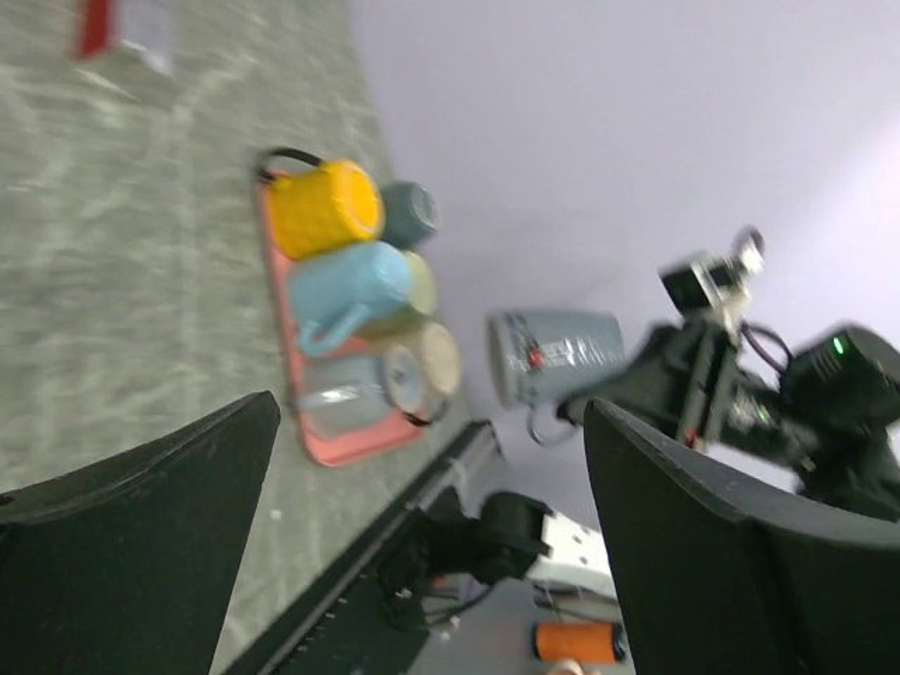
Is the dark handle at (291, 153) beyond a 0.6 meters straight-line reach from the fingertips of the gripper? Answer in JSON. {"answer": false}
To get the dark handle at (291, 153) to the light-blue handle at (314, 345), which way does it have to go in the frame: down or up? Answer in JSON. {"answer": "down"}
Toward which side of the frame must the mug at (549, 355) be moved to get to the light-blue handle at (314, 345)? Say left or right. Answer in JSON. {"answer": "left"}
